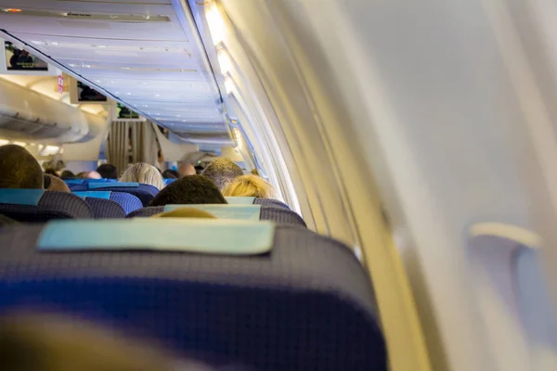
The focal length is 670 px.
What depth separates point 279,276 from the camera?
1062mm

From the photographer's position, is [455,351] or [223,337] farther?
[455,351]

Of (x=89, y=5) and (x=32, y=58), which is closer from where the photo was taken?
(x=89, y=5)

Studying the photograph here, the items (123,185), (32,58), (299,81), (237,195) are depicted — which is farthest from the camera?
(32,58)

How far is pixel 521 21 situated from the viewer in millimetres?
1133

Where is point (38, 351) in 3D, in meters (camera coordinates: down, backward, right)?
(0.26, -1.04, -0.37)

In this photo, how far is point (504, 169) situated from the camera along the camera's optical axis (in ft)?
4.26

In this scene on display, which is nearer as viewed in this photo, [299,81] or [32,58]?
[299,81]

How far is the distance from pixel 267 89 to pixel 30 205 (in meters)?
1.97

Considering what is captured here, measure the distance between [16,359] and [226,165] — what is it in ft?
15.5

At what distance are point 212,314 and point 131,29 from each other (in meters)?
4.26

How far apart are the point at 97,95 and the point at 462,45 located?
11450 mm

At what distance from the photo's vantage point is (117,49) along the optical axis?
6.02m

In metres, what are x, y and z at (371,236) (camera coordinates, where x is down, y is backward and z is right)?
(0.18, -2.32, 0.32)

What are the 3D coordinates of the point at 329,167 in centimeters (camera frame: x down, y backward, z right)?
(-8, -299, 23)

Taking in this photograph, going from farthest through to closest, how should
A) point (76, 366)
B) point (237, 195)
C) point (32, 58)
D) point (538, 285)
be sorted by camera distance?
point (32, 58) > point (237, 195) > point (538, 285) > point (76, 366)

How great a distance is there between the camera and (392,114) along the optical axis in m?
1.79

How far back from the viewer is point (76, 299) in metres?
1.08

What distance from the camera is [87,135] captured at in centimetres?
2309

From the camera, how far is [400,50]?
163cm

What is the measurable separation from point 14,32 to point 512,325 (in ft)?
16.2

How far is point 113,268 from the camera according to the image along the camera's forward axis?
1.09 m

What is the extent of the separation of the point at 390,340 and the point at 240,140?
16837 mm
